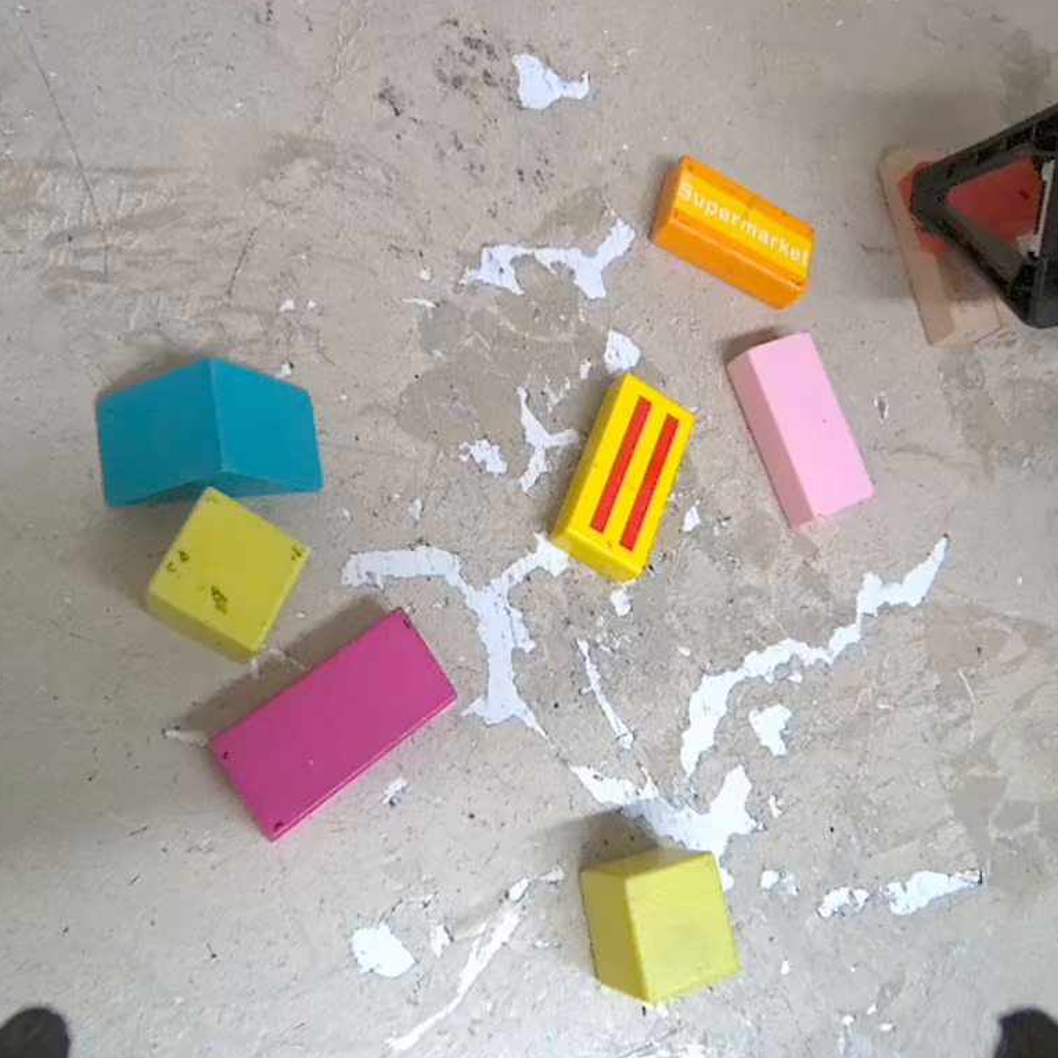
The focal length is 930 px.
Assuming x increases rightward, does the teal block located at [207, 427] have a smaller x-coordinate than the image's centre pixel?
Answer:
yes
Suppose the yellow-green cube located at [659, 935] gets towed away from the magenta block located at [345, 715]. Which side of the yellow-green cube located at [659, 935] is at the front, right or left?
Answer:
right
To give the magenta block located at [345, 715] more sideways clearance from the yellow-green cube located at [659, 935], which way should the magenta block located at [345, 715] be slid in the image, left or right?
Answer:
left
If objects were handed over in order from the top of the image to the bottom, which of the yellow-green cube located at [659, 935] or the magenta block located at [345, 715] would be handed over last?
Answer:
the yellow-green cube
